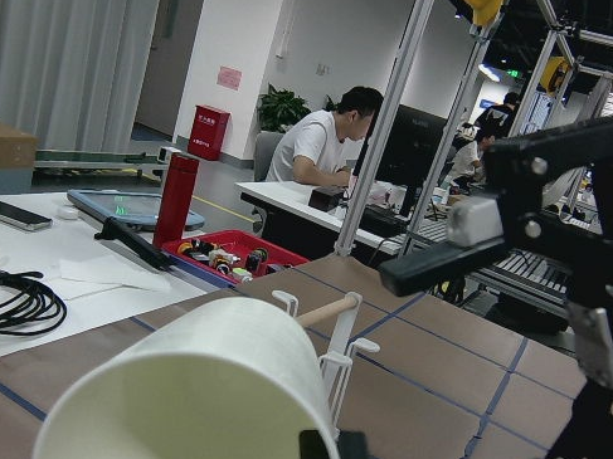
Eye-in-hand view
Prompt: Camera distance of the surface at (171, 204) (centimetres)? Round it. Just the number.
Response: 129

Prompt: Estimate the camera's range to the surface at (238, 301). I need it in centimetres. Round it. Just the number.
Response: 21

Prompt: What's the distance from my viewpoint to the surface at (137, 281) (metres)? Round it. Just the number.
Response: 1.13

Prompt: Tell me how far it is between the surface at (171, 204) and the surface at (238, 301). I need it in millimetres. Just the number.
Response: 1116

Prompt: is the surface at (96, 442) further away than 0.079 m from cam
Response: yep

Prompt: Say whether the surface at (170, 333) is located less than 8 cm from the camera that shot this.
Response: nope

